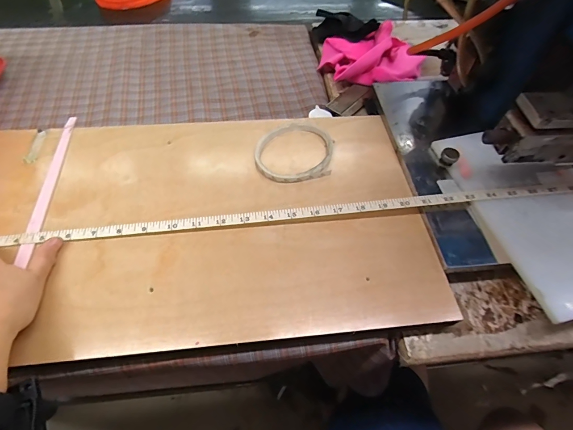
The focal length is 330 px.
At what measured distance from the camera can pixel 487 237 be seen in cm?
35.6

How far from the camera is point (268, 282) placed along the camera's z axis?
0.324m

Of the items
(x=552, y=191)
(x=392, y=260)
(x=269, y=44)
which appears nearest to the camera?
(x=392, y=260)

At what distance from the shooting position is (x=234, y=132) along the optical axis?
1.409 feet

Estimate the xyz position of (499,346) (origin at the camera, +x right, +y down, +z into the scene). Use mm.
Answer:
(208, 128, 327)

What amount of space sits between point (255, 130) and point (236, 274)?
7.95 inches

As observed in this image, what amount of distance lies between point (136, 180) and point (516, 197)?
1.430ft

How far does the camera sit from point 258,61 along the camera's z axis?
1.864 feet

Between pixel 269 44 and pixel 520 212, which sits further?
pixel 269 44

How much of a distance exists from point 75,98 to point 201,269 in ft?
1.210

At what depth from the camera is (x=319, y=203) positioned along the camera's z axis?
383 mm

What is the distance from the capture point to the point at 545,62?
40.1 centimetres

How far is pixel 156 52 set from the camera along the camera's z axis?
1.879ft

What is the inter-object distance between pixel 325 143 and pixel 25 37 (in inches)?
22.92

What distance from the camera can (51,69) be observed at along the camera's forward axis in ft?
1.746

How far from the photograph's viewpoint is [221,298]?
0.311m

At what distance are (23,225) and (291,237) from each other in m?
0.282

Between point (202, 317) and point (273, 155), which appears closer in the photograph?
point (202, 317)

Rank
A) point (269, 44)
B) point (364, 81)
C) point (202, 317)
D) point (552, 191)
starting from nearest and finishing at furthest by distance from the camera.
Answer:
point (202, 317), point (552, 191), point (364, 81), point (269, 44)

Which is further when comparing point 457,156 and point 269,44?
point 269,44

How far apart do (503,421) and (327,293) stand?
0.602m

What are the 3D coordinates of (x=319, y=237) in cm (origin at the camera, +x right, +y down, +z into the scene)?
(3.4, 2.3, 35.0)

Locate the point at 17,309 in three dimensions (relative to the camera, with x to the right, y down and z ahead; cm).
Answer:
(-21.1, 7.4, 25.6)
